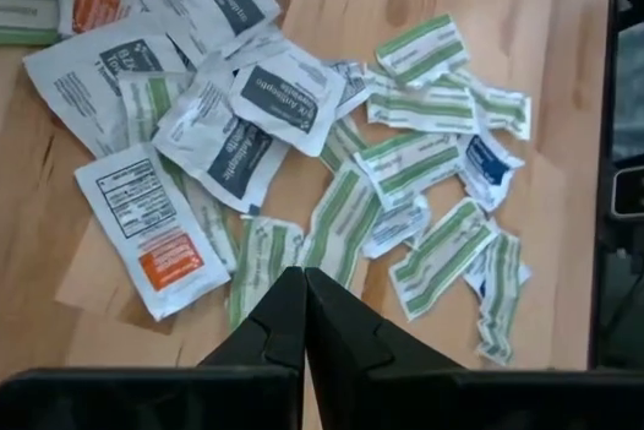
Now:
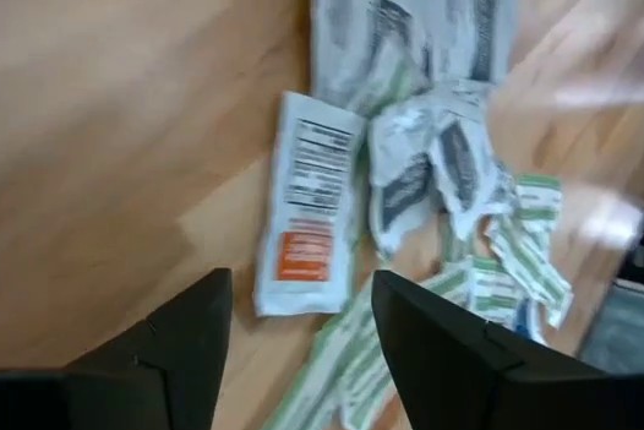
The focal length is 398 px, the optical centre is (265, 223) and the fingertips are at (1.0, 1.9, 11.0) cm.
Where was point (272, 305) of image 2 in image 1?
[167, 308]
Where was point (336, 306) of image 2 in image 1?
[225, 276]
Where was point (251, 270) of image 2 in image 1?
[136, 295]
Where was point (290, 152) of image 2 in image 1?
[105, 205]
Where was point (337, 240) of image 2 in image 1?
[192, 233]
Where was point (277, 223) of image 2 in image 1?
[129, 256]
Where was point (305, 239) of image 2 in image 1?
[163, 250]
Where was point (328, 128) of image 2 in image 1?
[124, 168]
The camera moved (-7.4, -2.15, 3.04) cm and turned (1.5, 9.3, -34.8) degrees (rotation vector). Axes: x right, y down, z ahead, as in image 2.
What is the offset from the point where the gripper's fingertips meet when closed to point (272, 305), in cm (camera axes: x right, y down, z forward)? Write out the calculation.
Same point in image 1: (167, 308)
Lens distortion: small
Corrected for the turn = (167, 308) rotated by (-1.5, -9.3, 34.8) degrees = (61, 228)
Shift in x = 61 − 272 = -211 px
Pixels from centre = 61 − 265 = -204 px
Depth = (focal length × move right − pixels from centre × move ahead) ÷ shift = (398 × (-7.4) − (-204) × 3.04) ÷ (-211) = (-2945.2 − (-620.16)) ÷ (-211) = -2325.04 ÷ (-211) = 11.0 cm
Right of the camera = (x − centre x) × depth ÷ focal length = (272 − 265) × 11.0 ÷ 398 = 0.2 cm
Down from the camera = (y − centre y) × depth ÷ focal length = (305 − 223) × 11.0 ÷ 398 = 2.3 cm
Offset = (right, down, depth) − fingertips = (0.2, 2.3, 11.0) − (1.0, 1.9, 11.0) = (-0.8, 0.4, 0.0) cm
Would the fingertips close on that exact spot? yes
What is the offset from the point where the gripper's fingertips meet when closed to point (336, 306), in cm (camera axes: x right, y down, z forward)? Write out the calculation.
Same point in image 1: (225, 276)
Lens distortion: small
Corrected for the turn = (225, 276) rotated by (-1.5, -9.3, 34.8) degrees = (134, 235)
Shift in x = 134 − 336 = -202 px
Pixels from centre = 134 − 265 = -131 px
Depth = (focal length × move right − pixels from centre × move ahead) ÷ shift = (398 × (-7.4) − (-131) × 3.04) ÷ (-202) = (-2945.2 − (-398.24)) ÷ (-202) = -2546.96 ÷ (-202) = 12.6 cm
Right of the camera = (x − centre x) × depth ÷ focal length = (336 − 265) × 12.6 ÷ 398 = 2.2 cm
Down from the camera = (y − centre y) × depth ÷ focal length = (306 − 223) × 12.6 ÷ 398 = 2.6 cm
Offset = (right, down, depth) − fingertips = (2.2, 2.6, 12.6) − (1.0, 1.9, 11.0) = (1.2, 0.7, 1.6) cm
Would the fingertips close on that exact spot? maybe
